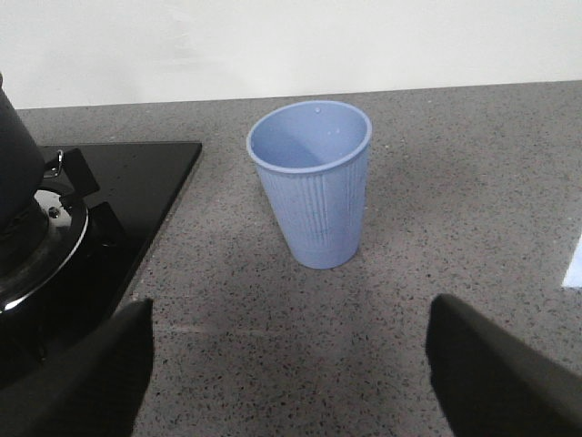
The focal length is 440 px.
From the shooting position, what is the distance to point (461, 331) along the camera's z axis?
0.315ft

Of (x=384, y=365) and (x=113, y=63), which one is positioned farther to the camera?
(x=113, y=63)

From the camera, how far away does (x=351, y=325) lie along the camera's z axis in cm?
30.1

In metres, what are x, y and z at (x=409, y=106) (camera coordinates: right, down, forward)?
(0.126, -0.111, 0.488)

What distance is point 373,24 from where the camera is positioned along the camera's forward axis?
1.543 ft

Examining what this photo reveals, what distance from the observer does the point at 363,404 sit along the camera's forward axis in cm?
26.1

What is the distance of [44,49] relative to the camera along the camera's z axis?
0.557 metres

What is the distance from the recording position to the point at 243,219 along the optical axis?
0.395 m

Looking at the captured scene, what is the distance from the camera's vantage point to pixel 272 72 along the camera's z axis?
0.528 m

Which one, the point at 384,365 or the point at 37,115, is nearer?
the point at 384,365

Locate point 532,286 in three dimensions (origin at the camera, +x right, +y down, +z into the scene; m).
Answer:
(0.161, 0.052, 0.303)

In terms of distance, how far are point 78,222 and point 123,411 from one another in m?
0.354

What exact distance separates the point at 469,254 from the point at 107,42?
469 mm

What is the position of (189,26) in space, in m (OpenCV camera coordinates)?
(-0.118, -0.205, 0.506)

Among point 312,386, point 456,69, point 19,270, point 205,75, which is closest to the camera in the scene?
point 312,386

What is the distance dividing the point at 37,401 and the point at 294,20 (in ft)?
1.556

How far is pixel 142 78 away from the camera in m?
0.564

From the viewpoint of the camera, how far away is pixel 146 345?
103 mm

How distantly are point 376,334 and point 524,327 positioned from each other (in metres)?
0.092

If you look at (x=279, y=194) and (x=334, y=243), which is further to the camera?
(x=334, y=243)

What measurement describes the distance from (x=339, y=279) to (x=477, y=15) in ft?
1.020

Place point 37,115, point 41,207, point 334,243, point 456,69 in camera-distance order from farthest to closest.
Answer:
point 37,115, point 456,69, point 41,207, point 334,243

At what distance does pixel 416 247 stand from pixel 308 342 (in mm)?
113
